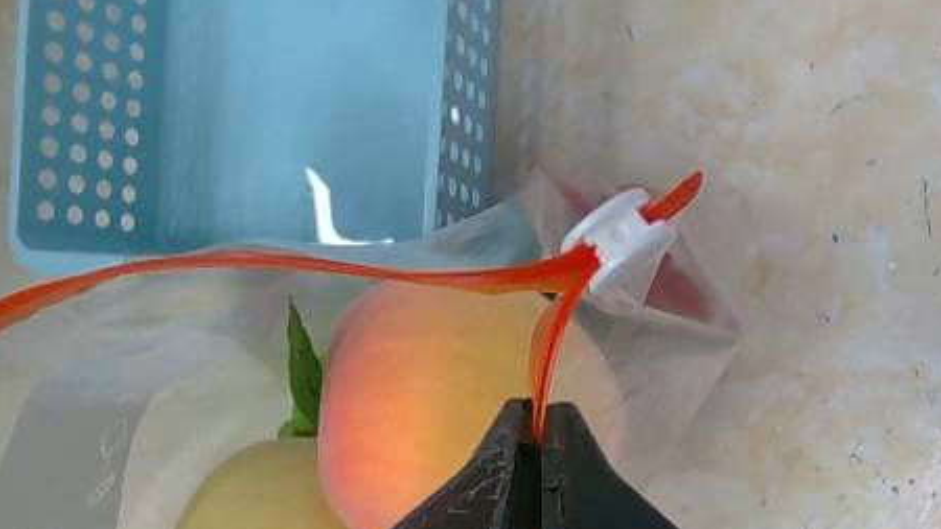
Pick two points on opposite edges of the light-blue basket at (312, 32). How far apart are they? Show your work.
Physical size ≈ 21.5 cm
Opposite edges: (19, 32), (496, 32)
Size in the image = 496 - 19 = 477 px
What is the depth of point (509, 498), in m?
0.096
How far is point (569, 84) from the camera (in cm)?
38.6
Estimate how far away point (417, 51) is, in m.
0.403
